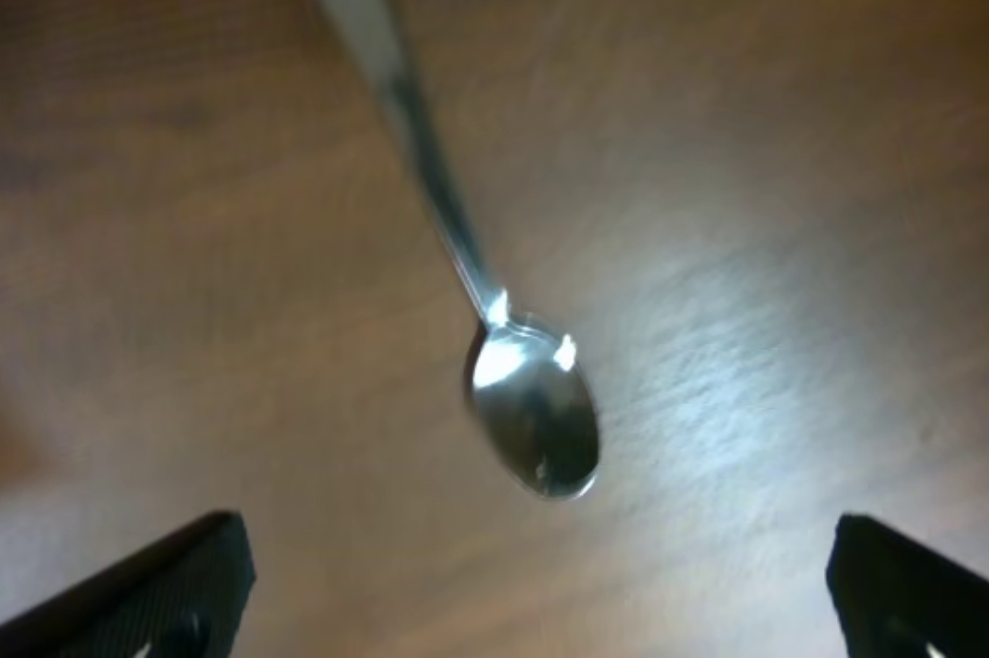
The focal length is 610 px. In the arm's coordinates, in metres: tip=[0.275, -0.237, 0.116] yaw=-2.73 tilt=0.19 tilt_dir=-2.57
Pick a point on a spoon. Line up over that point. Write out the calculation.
Spoon: pixel (528, 389)
Going straight down, the gripper lands at: (467, 281)
Error right in the picture ~ 0.019 m
Error up in the picture ~ -0.039 m
Picture right, in the arm's axes = (cos(yaw), sin(yaw)) = (cos(-2.73), sin(-2.73)) = (-0.916, -0.400)
Picture up, in the arm's axes = (-sin(yaw), cos(yaw)) = (0.400, -0.916)
Move = error right * picture right + error up * picture up = 0.019 * (-0.916, -0.400) + (-0.039) * (0.400, -0.916) = (-0.033, 0.028) m
Target = tip + move = (0.275, -0.237) + (-0.033, 0.028) = (0.242, -0.209) m
Length of the move = sqrt((-0.033)**2 + 0.028**2) = 0.043 m
Lined up already (within 0.02 m)? 0.043 >= 0.02, so no
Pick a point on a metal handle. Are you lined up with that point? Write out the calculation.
Metal handle: pixel (382, 53)
Going straight down, the gripper lands at: (467, 281)
Error right in the picture ~ -0.022 m
Error up in the picture ~ 0.072 m
Picture right, in the arm's axes = (cos(yaw), sin(yaw)) = (cos(-2.73), sin(-2.73)) = (-0.916, -0.400)
Picture up, in the arm's axes = (-sin(yaw), cos(yaw)) = (0.400, -0.916)
Move = error right * picture right + error up * picture up = -0.022 * (-0.916, -0.400) + 0.072 * (0.400, -0.916) = (0.049, -0.057) m
Target = tip + move = (0.275, -0.237) + (0.049, -0.057) = (0.324, -0.294) m
Length of the move = sqrt(0.049**2 + (-0.057)**2) = 0.075 m
Lined up (within 0.02 m)? 0.075 >= 0.02, so no
